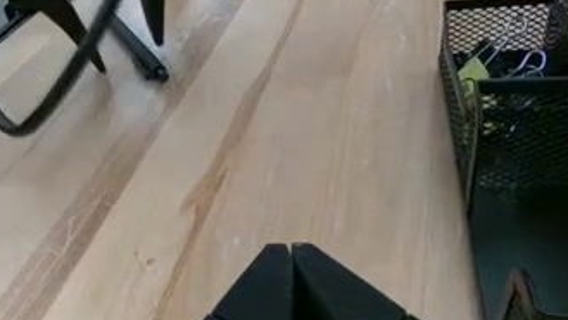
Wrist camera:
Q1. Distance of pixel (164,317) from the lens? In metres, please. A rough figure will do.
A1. Its depth is about 0.20 metres.

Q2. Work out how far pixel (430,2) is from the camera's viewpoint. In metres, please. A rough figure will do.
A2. Somewhere near 0.38 metres.

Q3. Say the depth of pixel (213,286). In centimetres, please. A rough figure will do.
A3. Approximately 21 centimetres.

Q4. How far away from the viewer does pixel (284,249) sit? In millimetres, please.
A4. Approximately 101 millimetres.

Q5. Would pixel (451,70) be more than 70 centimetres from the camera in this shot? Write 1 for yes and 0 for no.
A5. 0

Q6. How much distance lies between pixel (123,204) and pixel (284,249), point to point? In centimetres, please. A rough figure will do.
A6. Best guess: 17 centimetres.

